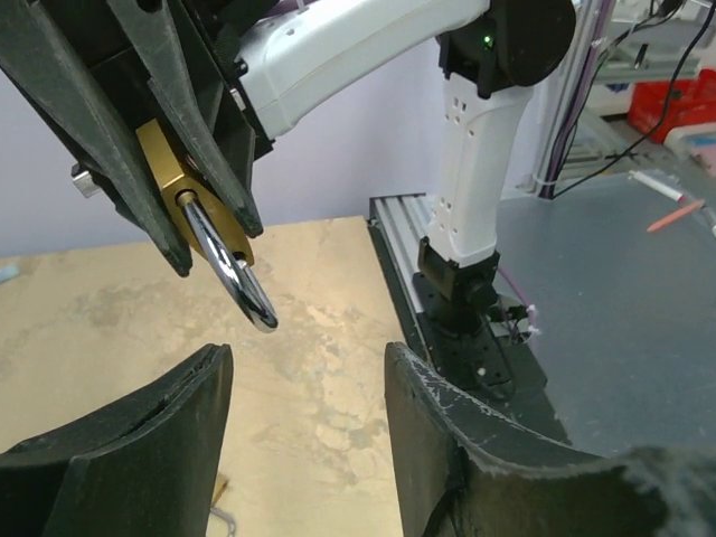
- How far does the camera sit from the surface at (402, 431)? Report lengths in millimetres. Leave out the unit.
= 117
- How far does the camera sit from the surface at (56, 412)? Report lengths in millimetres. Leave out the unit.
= 547
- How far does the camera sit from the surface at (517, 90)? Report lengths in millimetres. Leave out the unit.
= 396
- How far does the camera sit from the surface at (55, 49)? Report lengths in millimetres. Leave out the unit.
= 141
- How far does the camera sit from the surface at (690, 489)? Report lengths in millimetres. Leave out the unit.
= 33
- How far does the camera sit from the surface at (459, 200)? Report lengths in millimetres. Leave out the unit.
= 473
